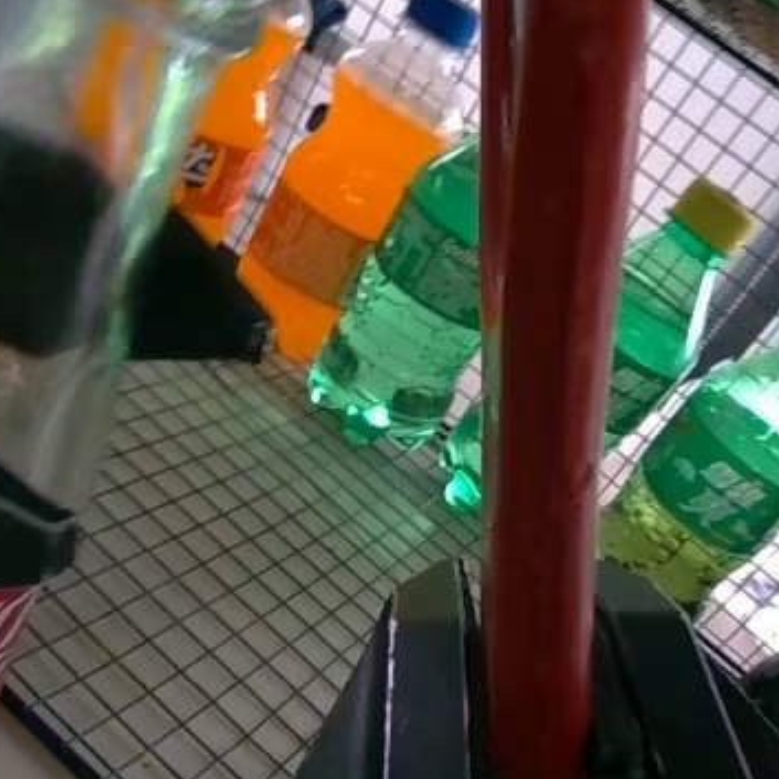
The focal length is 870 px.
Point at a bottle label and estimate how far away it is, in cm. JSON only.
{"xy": [307, 250], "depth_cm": 37.3}
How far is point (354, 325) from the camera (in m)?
0.363
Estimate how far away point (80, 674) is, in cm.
22.3
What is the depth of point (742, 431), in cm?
32.2
